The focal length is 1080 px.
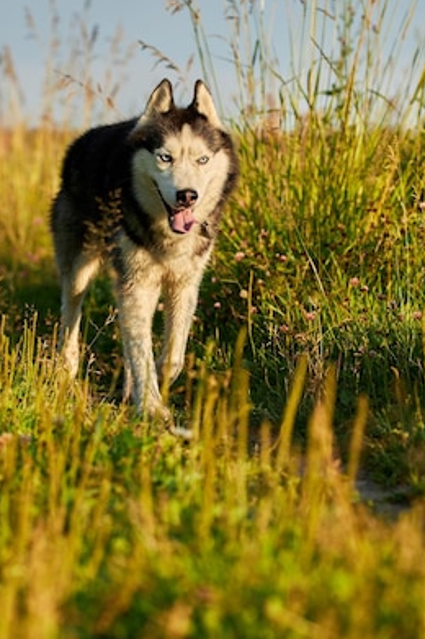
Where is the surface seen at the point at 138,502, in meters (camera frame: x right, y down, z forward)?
(-0.25, 0.61, 3.60)

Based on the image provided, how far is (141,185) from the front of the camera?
6.03 m

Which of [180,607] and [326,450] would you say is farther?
[326,450]

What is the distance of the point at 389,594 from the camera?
8.98ft

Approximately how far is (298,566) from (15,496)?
108cm

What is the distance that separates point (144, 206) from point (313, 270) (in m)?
1.23

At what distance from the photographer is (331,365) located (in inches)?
214

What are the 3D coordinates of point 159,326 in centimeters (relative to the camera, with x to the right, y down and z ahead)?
(-39, 5, 785)

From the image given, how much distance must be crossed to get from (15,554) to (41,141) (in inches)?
332

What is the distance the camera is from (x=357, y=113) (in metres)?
6.97

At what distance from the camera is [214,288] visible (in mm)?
7160

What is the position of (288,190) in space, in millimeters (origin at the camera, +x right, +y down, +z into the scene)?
(472, -804, 6779)

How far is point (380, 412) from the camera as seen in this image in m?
5.19

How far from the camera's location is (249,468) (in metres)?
4.08

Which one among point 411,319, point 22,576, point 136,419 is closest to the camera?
point 22,576

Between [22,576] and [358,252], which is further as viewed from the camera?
[358,252]

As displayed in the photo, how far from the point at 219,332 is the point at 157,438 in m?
2.82

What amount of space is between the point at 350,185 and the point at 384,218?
11.6 inches

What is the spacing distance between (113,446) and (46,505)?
556mm

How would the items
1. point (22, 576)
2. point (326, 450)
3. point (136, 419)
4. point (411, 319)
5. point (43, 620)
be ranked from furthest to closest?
point (411, 319) → point (136, 419) → point (326, 450) → point (22, 576) → point (43, 620)

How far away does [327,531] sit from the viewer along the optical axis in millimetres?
3062

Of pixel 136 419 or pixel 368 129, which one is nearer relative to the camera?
pixel 136 419

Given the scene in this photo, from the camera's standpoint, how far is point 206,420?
12.7 feet
